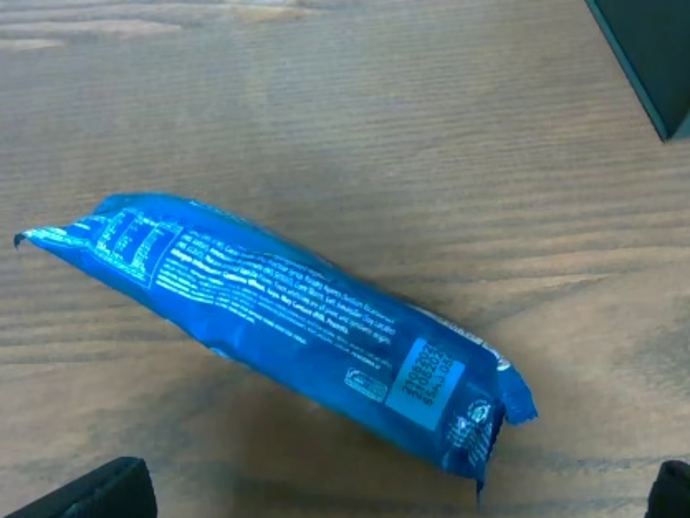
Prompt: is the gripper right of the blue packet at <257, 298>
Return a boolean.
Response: True

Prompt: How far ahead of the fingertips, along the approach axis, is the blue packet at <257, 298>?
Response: Measured along the approach axis, the fingertips are short of the blue packet at <257, 298> by 8.7 centimetres.

